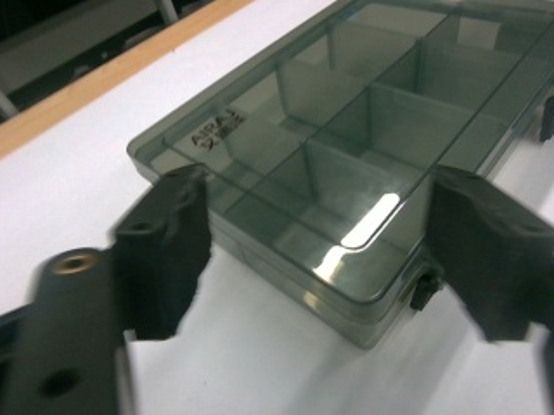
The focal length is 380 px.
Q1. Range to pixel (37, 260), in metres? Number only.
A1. 0.202

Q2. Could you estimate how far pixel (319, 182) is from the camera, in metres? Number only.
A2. 0.170

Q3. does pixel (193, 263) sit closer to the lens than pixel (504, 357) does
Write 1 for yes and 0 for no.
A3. 1

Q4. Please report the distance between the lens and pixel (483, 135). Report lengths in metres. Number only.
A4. 0.137

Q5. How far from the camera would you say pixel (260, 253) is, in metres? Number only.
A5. 0.130

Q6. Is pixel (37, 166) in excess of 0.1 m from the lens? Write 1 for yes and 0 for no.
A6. 1

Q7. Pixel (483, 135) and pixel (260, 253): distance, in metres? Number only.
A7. 0.094

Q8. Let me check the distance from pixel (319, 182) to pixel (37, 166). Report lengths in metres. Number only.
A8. 0.205

